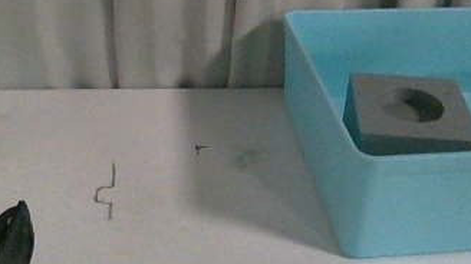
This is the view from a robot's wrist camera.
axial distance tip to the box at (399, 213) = 8.8 inches
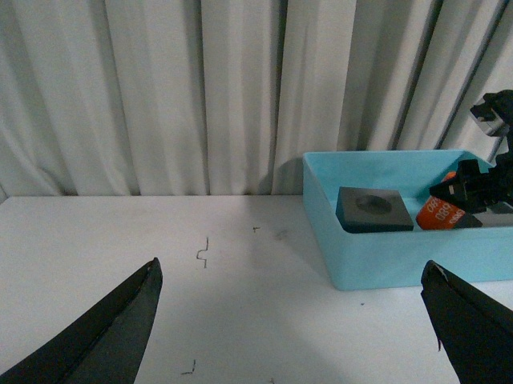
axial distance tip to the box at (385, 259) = 8.8 inches
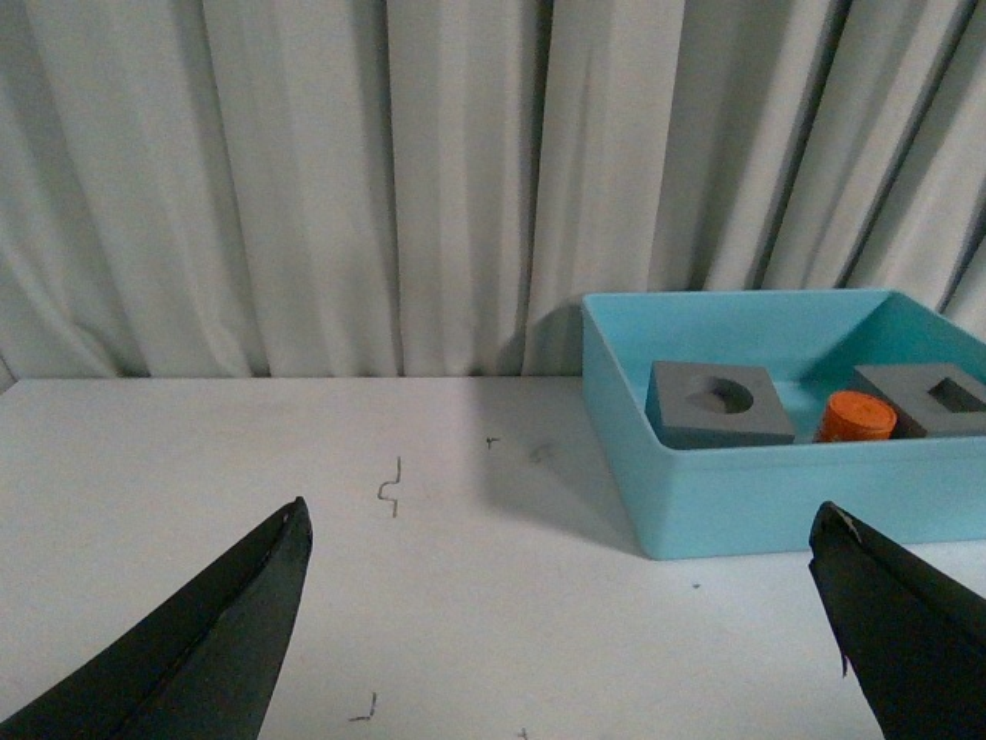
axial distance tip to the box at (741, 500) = 8.8 inches
